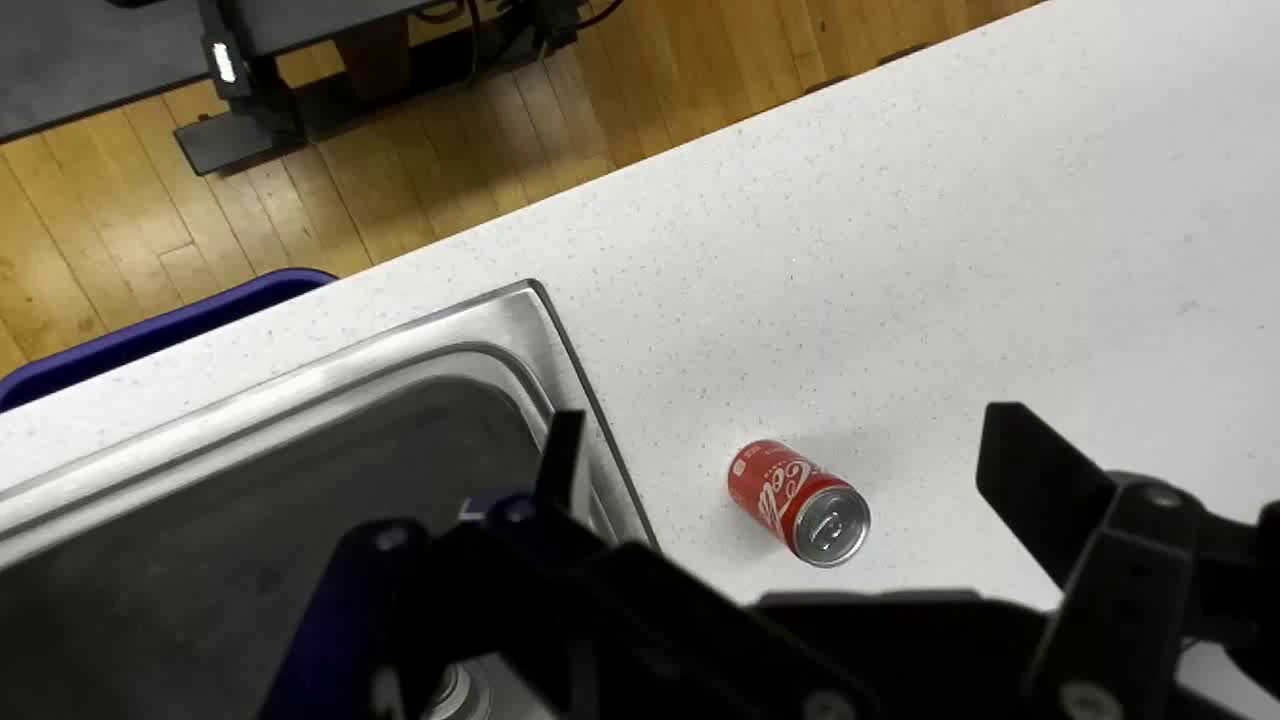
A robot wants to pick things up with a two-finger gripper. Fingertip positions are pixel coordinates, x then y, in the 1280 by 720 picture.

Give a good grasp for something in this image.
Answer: [[773, 556], [842, 461]]

